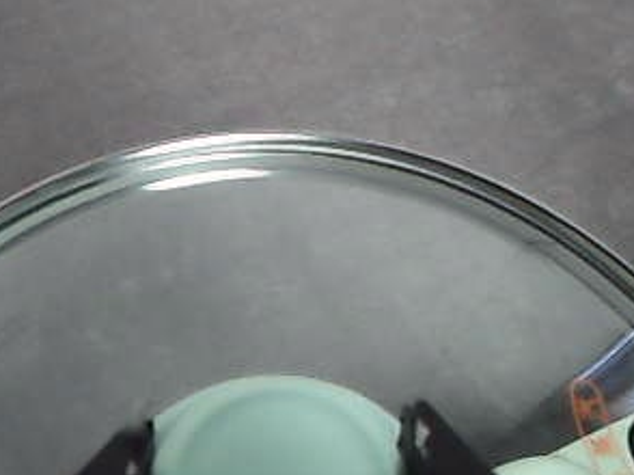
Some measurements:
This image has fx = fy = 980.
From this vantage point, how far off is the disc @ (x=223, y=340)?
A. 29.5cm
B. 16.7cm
B. 16.7cm
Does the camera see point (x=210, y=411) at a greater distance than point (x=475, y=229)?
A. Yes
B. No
B. No
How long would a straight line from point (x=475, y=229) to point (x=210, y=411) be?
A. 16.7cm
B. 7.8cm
B. 7.8cm
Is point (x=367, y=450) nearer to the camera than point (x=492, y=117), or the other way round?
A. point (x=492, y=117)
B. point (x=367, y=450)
B. point (x=367, y=450)
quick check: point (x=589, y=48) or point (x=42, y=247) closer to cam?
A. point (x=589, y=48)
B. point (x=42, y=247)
B. point (x=42, y=247)
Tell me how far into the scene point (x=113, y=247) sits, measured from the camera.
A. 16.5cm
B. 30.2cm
A. 16.5cm
